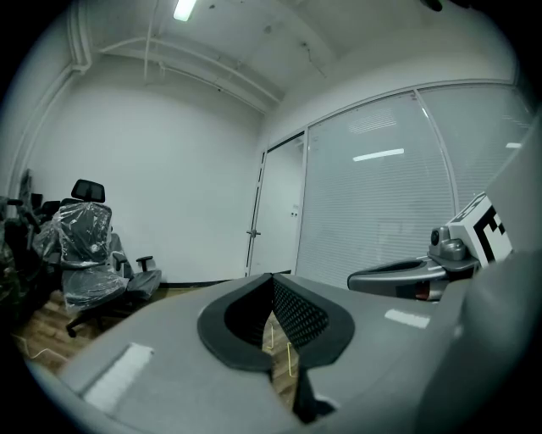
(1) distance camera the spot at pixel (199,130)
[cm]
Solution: 144.2 cm
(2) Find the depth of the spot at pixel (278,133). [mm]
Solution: 1657 mm
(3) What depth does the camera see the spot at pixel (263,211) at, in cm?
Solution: 168.1 cm
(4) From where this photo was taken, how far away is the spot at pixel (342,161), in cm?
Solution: 92.5 cm
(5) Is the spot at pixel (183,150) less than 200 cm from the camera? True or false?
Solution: True
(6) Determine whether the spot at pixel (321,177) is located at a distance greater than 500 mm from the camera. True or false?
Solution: True
